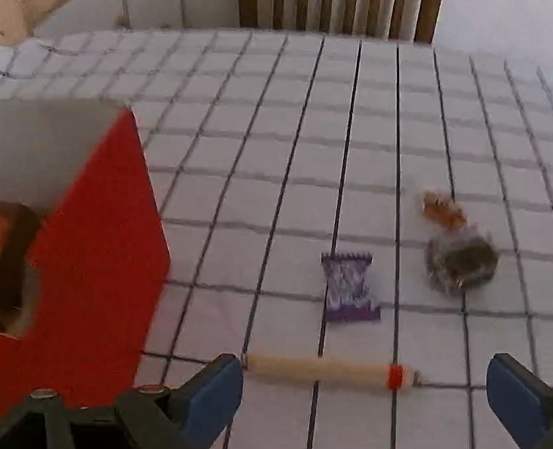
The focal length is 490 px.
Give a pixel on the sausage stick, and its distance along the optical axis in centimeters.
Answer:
(331, 371), 23.1 centimeters

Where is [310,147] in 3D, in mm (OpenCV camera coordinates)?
(24, -57, 362)

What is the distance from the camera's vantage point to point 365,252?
289mm

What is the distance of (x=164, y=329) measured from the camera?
25.7 centimetres

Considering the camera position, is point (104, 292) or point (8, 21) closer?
point (104, 292)

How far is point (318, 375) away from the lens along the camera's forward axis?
23.2 centimetres

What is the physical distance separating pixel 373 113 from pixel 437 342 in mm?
214

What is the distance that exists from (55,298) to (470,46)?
113.7 cm

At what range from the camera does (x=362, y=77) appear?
0.433 metres

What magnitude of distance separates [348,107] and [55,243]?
0.290m

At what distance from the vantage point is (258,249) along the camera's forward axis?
295mm

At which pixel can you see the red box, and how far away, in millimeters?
(106,266), 204 millimeters

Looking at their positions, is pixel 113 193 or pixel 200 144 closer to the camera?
pixel 113 193

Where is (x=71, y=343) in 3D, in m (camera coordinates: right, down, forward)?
(-0.081, 0.044, 0.176)

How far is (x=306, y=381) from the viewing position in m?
0.233

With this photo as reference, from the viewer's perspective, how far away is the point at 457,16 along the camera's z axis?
39.94 inches

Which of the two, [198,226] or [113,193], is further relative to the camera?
[198,226]

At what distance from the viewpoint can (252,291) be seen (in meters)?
0.272

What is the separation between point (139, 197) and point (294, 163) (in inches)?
5.60
